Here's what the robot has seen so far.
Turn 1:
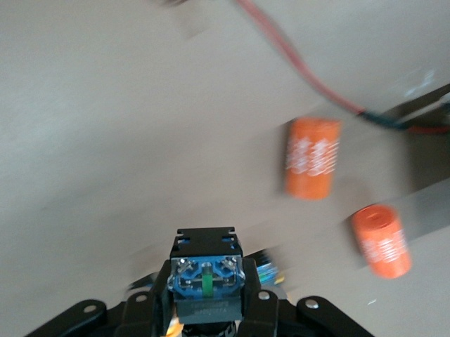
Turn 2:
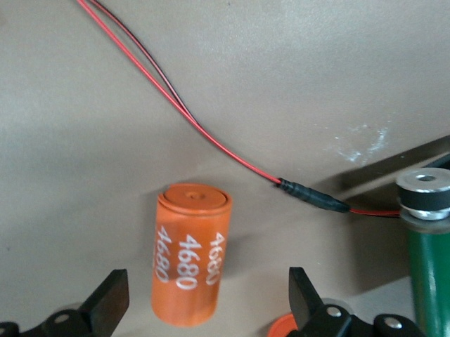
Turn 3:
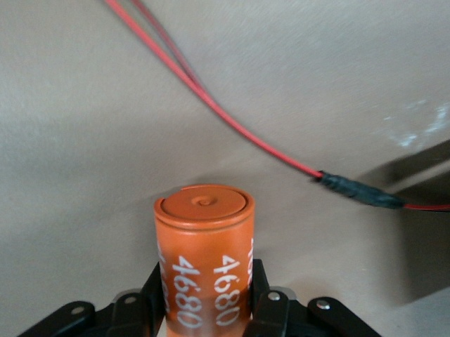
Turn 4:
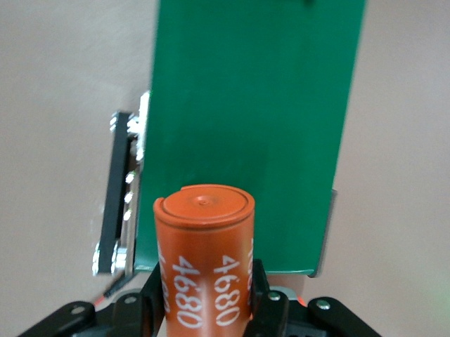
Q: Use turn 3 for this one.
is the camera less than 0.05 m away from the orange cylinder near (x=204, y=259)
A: No.
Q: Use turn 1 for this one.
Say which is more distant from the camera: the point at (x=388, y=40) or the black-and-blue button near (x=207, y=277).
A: The point at (x=388, y=40).
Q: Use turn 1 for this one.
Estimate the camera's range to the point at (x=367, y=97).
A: 0.294 m.
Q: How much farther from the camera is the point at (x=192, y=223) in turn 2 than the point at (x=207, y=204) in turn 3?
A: 0.029 m.
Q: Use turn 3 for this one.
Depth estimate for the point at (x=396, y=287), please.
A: 0.196 m.
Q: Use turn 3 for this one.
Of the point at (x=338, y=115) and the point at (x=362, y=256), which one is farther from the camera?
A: The point at (x=362, y=256).
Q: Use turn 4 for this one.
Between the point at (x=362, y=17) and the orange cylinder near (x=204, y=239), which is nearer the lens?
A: The orange cylinder near (x=204, y=239).
